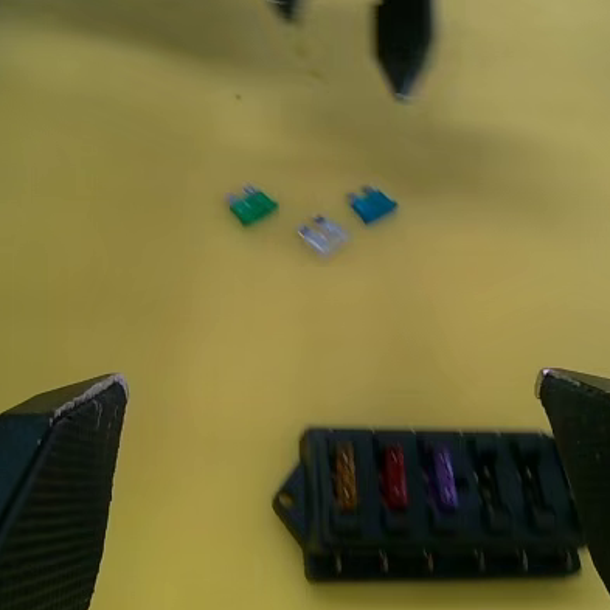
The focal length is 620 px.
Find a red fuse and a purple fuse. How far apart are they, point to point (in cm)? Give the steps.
Red fuse: pixel (395, 469), depth ≈ 18.2 cm
Purple fuse: pixel (446, 492), depth ≈ 17.9 cm
Difference across the image ≈ 1.6 cm
Depth difference = 18.2 − 17.9 = 0.3 cm
Total distance = √(difference across the image² + depth difference²) = √(1.6² + 0.3²) = 1.6 cm
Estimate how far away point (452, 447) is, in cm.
18.9
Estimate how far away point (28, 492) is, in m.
0.065
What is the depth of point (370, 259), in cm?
25.4
